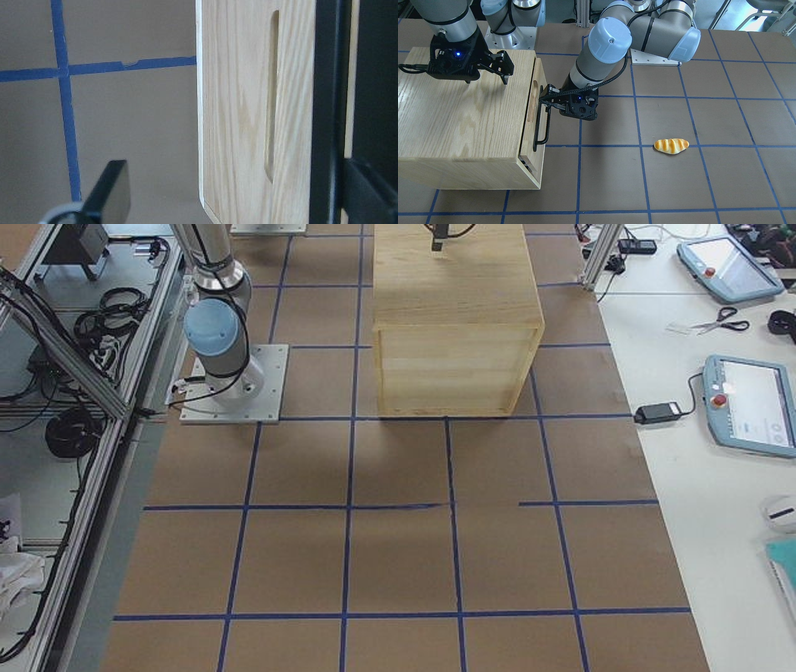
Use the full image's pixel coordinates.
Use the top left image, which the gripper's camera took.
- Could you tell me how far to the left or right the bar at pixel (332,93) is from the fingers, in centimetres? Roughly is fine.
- right 3 centimetres
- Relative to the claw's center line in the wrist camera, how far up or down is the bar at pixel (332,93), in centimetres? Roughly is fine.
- up 4 centimetres
